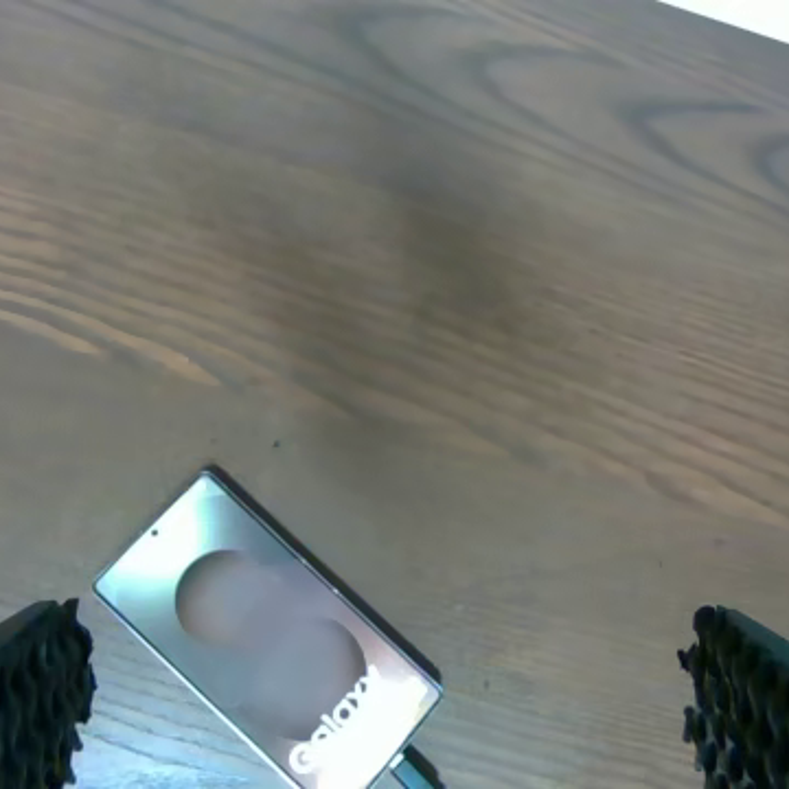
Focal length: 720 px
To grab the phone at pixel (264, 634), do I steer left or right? To grasp the phone at pixel (264, 634), the jaws have to slide left.
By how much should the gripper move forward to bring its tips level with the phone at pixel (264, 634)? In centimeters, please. For the fingertips to be even with the phone at pixel (264, 634), the arm must advance 18.9 cm.
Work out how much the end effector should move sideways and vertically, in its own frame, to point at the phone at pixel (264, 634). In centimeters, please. In gripper coordinates, pointing the fingers straight at the phone at pixel (264, 634) calls for a shift of 6.8 cm left and 18.5 cm down.
